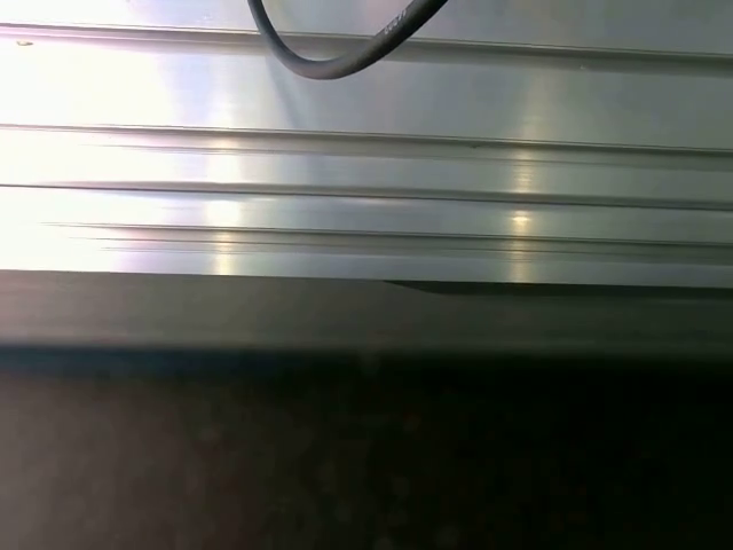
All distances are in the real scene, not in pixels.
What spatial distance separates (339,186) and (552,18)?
11.4 cm

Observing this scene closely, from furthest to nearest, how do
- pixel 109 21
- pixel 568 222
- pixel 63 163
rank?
pixel 568 222, pixel 63 163, pixel 109 21

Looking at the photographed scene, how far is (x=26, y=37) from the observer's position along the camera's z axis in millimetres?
183

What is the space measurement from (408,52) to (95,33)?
12.9 centimetres

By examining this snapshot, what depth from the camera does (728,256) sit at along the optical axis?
0.232 m

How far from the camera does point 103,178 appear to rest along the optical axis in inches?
8.08

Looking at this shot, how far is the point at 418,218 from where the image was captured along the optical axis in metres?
0.222

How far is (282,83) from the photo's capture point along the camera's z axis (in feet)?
0.640

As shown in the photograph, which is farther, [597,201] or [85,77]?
[597,201]

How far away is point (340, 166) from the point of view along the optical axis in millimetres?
211

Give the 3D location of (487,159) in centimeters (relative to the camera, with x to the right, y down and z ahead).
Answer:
(5.8, -5.8, 21.2)

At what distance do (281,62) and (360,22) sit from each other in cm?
3.9

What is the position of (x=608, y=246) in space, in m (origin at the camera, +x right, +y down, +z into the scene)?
(0.124, -0.019, 0.228)

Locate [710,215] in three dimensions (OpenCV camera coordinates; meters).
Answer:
(0.175, -0.034, 0.226)

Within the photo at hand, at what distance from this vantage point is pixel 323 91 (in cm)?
19.7

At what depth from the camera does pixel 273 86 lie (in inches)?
7.69

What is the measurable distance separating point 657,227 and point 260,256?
20.0 centimetres

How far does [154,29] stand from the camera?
0.183 metres

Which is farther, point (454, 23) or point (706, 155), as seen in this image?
point (706, 155)

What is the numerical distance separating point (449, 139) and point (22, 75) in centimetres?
18.4

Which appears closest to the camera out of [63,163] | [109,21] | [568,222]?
[109,21]

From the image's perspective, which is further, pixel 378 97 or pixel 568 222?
pixel 568 222

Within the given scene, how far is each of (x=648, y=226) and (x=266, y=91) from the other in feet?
0.644
